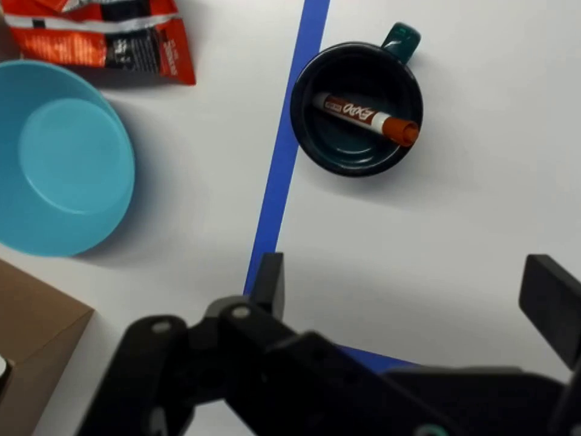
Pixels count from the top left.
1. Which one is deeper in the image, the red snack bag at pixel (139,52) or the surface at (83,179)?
I think the surface at (83,179).
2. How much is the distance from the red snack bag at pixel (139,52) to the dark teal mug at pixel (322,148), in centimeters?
My estimate is 18.6 centimeters.
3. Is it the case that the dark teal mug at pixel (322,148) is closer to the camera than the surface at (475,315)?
Yes.
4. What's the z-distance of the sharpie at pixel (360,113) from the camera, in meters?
Its depth is about 0.357 meters.
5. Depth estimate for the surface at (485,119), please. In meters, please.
Estimated at 0.415 meters.
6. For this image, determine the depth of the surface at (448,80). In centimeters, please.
I'd estimate 41.1 centimeters.
